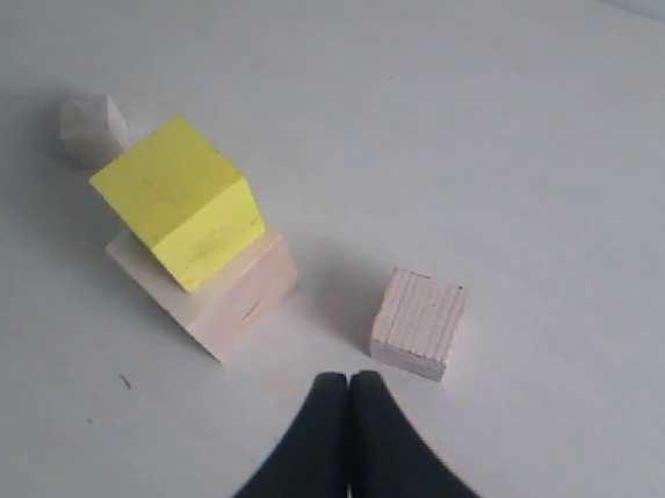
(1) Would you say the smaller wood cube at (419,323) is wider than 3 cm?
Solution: yes
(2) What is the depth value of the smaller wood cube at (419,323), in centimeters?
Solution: 34.6 cm
